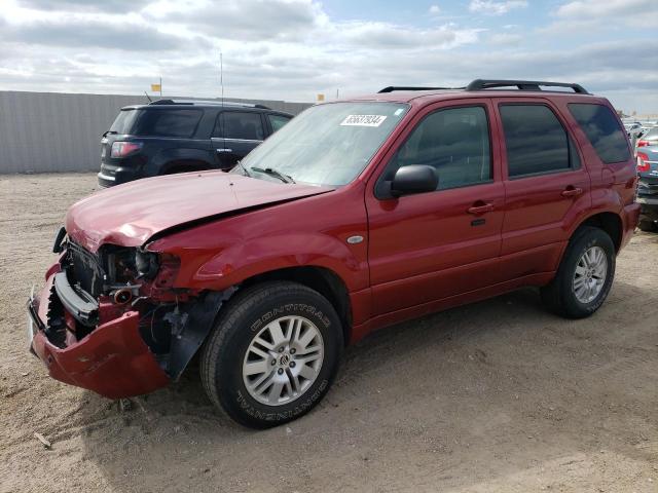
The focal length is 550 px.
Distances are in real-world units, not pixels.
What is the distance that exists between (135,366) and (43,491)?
0.72m

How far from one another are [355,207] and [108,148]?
6.08 meters

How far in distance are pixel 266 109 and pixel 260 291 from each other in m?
6.75

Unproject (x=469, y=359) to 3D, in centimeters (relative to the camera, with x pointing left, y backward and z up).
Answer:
(-104, -409, -84)

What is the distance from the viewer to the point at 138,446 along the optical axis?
3.04 meters

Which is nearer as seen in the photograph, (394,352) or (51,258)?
(394,352)

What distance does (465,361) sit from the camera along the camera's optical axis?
4.08m

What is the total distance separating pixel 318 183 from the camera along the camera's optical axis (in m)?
3.51

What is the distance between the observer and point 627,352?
4.26 metres

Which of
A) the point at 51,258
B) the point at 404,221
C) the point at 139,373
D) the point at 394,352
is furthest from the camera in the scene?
the point at 51,258

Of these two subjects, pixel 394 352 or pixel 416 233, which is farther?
pixel 394 352

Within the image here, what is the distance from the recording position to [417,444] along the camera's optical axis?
3.07 meters

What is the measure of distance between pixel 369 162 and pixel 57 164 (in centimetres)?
1711

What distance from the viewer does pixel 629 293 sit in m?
5.64

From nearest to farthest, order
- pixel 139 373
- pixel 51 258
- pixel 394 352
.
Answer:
pixel 139 373
pixel 394 352
pixel 51 258

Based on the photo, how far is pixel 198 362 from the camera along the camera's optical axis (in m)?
3.10

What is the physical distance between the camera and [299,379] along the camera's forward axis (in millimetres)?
3281

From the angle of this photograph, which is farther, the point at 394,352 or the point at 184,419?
the point at 394,352

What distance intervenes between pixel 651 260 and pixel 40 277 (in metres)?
7.16

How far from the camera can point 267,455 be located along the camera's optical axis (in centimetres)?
297

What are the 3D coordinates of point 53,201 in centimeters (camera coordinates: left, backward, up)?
(557, -1117, 91)

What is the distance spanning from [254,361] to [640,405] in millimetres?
2445

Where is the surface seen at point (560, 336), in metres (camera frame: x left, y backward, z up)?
(-1.91, -4.54, -0.74)
